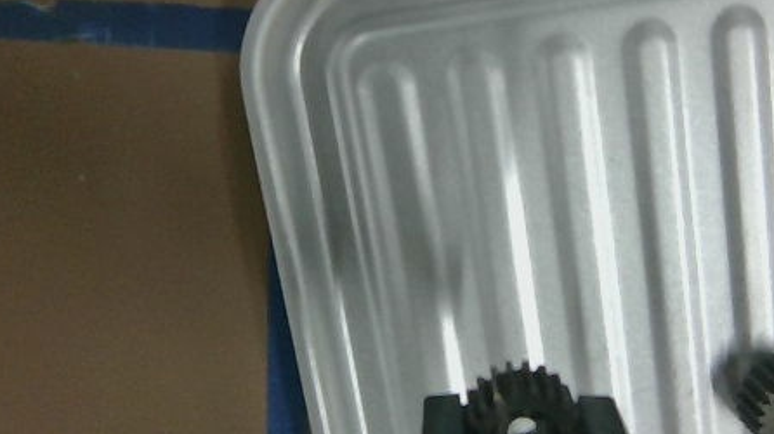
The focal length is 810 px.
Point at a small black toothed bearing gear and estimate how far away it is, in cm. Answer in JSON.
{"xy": [519, 412], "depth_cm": 14.7}
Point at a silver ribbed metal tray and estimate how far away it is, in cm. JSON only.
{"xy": [627, 139], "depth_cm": 18.9}
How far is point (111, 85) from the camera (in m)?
0.186
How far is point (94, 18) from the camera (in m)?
0.183
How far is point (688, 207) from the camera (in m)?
0.193
